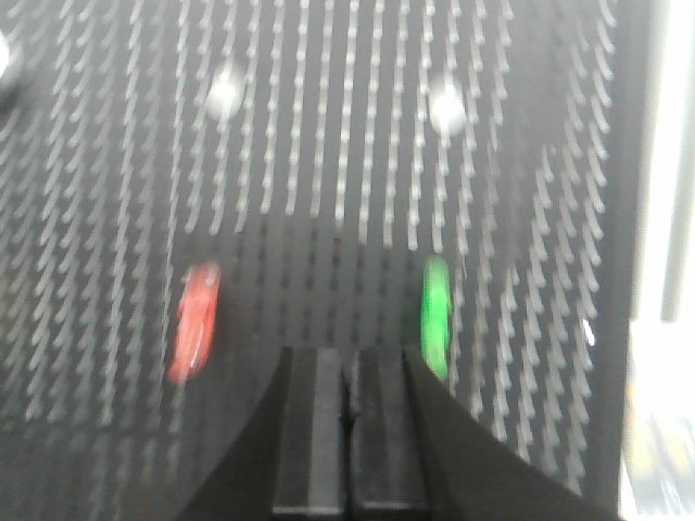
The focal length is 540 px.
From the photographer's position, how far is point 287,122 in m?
0.359

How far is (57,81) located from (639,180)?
39.1 centimetres

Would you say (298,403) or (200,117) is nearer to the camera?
(298,403)

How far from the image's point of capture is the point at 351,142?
0.357 metres

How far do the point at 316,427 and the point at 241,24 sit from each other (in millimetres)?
337

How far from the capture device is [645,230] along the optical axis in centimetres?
34.8

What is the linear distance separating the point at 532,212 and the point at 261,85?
197 millimetres

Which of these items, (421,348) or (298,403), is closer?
(298,403)

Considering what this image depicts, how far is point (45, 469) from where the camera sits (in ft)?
1.217

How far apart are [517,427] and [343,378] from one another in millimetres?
288

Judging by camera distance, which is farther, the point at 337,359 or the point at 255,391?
the point at 255,391

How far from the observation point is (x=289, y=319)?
1.183 feet

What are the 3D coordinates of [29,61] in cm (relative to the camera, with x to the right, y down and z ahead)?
(-21.2, -12.2, 36.3)

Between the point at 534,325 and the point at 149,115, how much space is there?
290 millimetres

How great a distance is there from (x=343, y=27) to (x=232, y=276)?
0.182m

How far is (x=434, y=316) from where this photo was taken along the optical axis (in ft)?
1.096

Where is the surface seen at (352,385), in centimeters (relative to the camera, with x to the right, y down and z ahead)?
(0.1, 2.7, 10.1)

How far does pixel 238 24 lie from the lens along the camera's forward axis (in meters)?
0.364

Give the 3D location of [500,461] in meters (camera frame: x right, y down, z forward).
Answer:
(0.021, 0.030, 0.074)

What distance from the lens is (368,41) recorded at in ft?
1.175

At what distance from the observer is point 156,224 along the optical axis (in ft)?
1.193
